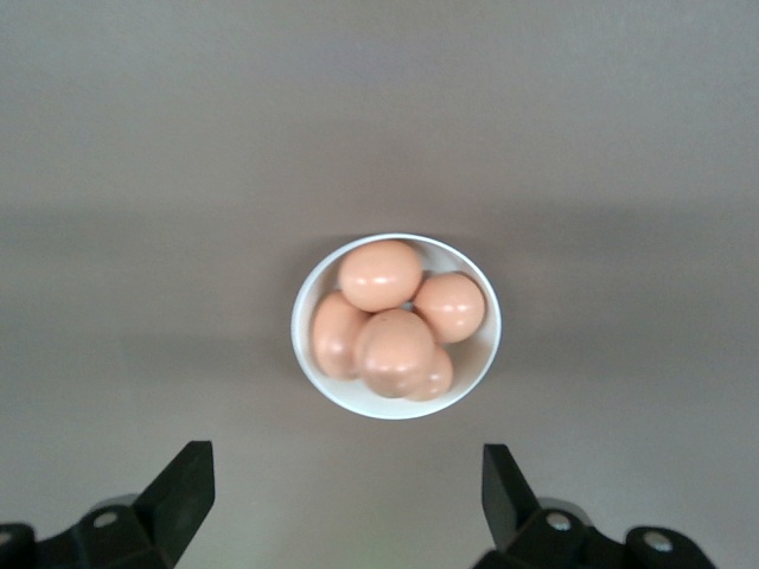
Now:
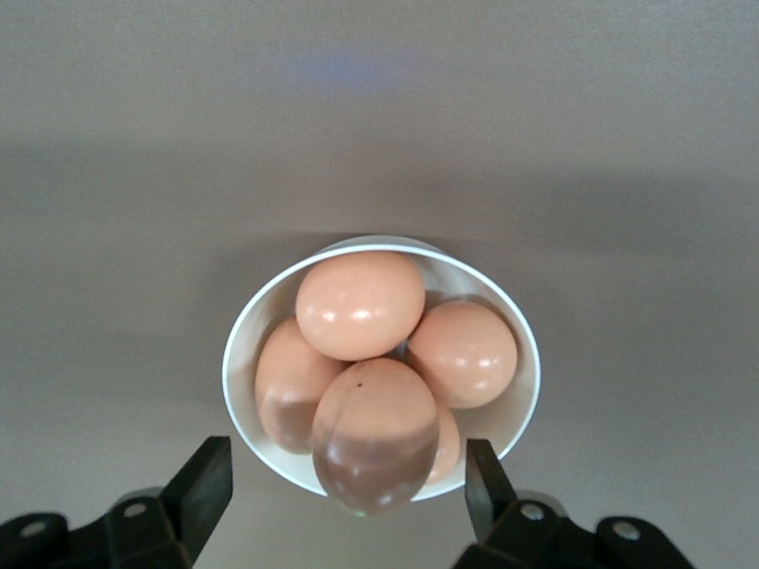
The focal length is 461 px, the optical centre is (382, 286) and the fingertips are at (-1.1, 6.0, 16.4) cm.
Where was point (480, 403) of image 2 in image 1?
[461, 338]
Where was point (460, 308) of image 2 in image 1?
[446, 276]
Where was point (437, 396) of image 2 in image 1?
[432, 330]
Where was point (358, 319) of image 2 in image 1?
[379, 283]
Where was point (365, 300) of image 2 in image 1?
[383, 271]
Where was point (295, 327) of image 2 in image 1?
[338, 295]
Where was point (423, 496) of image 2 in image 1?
[428, 410]
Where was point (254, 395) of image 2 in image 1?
[312, 343]
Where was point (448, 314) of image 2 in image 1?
[438, 280]
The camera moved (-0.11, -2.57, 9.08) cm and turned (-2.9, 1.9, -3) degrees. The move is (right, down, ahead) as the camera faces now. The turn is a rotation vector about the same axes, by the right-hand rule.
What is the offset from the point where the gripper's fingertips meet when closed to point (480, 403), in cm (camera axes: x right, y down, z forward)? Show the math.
In image 1: (461, 338)
Lens distortion: small
Without the rotation = (461, 338) rotated by (2.9, -1.9, 3) degrees = (443, 318)
Parallax in y = 318 - 403 = -85 px
Pixels from centre = 318 - 286 = 32 px
Depth = (focal length * move down - pixels from centre * move ahead) / parallax = (461 * (-2.57) - 32 * 9.08) / (-85) = (-1184.77 - 290.56) / (-85) = -1475.33 / (-85) = 17.4 cm
Right of the camera = (x - centre x) * depth / focal length = (480 - 382) * 17.4 / 461 = 3.7 cm
Down from the camera = (y - centre y) * depth / focal length = (403 - 286) * 17.4 / 461 = 4.4 cm
From the fingertips = (right, down, depth) - fingertips = (3.7, 4.4, 17.4) - (-1.1, 6.0, 16.4) = (4.8, -1.6, 1.0) cm
Between the fingers? maybe
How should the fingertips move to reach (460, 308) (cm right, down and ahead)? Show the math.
In image 1: (446, 276)
Lens distortion: small
Without the rotation = (446, 276) rotated by (2.9, -1.9, 3) degrees = (432, 256)
Parallax in y = 256 - 308 = -52 px
Pixels from centre = 256 - 286 = -30 px
Depth = (focal length * move down - pixels from centre * move ahead) / parallax = (461 * (-2.57) - (-30) * 9.08) / (-52) = (-1184.77 - (-272.4)) / (-52) = -912.37 / (-52) = 17.5 cm
Right of the camera = (x - centre x) * depth / focal length = (460 - 382) * 17.5 / 461 = 3.0 cm
Down from the camera = (y - centre y) * depth / focal length = (308 - 286) * 17.5 / 461 = 0.8 cm
From the fingertips = (right, down, depth) - fingertips = (3.0, 0.8, 17.5) - (-1.1, 6.0, 16.4) = (4.1, -5.2, 1.1) cm
Between the fingers? no
